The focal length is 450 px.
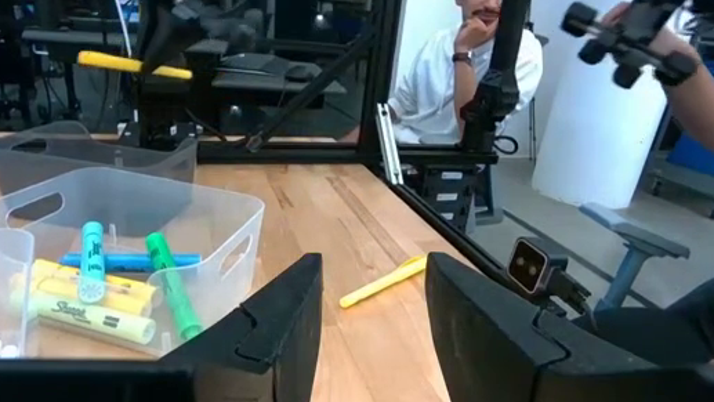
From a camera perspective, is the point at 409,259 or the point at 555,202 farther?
the point at 555,202

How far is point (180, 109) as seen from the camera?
70.9cm

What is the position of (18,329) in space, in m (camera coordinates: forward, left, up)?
(0.330, 0.260, -0.099)

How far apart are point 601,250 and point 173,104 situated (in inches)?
85.38

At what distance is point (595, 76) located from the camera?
2494 mm

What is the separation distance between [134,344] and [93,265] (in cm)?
7.6

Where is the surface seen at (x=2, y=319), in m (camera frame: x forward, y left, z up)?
(0.327, 0.271, -0.091)

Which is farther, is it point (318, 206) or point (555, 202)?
point (555, 202)

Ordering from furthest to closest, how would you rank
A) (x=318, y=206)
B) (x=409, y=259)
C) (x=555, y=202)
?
(x=555, y=202), (x=318, y=206), (x=409, y=259)

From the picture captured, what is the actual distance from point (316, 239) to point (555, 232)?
2149 mm

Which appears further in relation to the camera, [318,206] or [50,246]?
[318,206]

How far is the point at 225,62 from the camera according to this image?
1.384 meters

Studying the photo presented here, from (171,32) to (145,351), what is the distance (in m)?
0.302

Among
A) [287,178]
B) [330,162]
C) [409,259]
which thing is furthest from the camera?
[330,162]

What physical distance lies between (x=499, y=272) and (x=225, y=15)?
1.276 feet

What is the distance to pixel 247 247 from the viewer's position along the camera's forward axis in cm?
38.2

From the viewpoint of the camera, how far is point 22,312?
31.6 centimetres

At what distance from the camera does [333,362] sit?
1.128ft

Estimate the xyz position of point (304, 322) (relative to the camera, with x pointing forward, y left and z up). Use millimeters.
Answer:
(76, 9, -21)

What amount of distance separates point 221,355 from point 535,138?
10.895 feet

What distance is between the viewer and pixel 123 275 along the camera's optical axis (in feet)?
1.326

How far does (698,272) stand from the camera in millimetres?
2097

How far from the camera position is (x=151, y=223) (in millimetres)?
455
